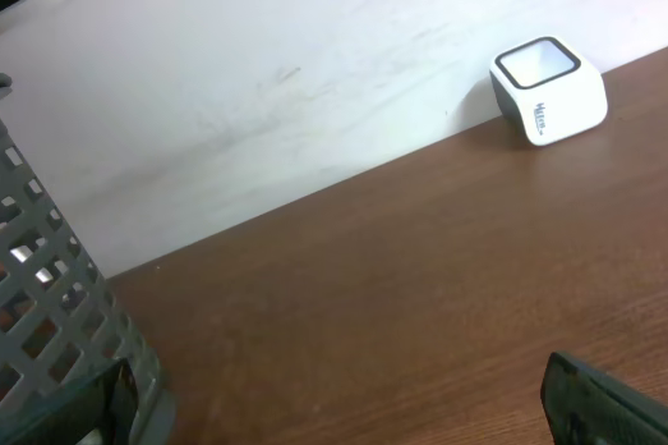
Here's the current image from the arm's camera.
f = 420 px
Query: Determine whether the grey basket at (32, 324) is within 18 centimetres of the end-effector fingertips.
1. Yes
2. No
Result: 2. No
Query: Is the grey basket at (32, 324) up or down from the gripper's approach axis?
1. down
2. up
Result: 1. down
